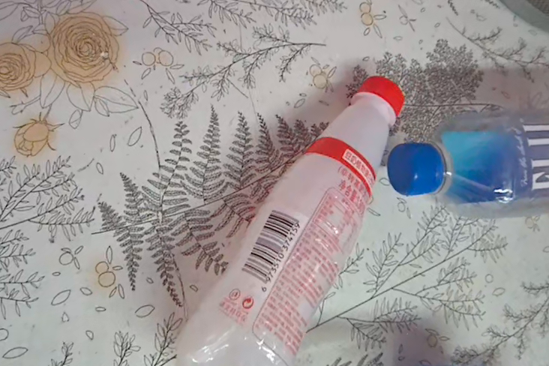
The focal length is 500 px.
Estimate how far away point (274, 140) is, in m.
0.322
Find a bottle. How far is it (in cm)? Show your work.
Location: (238, 344)
Endpoints: (253, 217), (341, 265)
Apparent span = sqrt((341 - 253)^2 + (265 - 217)^2) = 100 px
True span ≈ 5.1 cm
Distance = focal length * true span / apparent span = 500 * 5.1 / 100 = 25.5 cm
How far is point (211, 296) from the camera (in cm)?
25.0
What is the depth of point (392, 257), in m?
0.331
